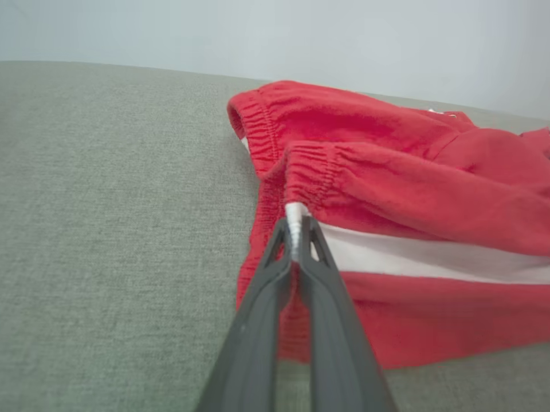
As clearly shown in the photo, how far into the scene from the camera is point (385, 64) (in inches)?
21.80

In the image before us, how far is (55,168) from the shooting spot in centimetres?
18.9

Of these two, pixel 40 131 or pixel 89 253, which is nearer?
pixel 89 253

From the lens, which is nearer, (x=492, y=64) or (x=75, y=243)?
(x=75, y=243)

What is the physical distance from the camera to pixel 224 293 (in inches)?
5.49

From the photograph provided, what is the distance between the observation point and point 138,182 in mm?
186

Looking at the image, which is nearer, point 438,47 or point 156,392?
point 156,392

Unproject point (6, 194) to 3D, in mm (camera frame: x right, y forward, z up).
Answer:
(-159, 168, 7)

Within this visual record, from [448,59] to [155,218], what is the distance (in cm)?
65.0

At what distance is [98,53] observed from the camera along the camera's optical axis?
0.516 m

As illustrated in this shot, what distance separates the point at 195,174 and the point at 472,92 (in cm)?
67.8

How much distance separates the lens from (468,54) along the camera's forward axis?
54.5 centimetres

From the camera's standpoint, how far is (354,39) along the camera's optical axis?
0.525m

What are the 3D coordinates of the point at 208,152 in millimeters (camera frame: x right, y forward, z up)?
(-50, 218, 41)

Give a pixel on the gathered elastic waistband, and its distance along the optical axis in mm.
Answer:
[262,131], 178 mm

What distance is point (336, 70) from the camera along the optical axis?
0.558m

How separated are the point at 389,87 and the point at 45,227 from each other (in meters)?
0.623

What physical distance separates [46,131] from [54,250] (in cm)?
12.4
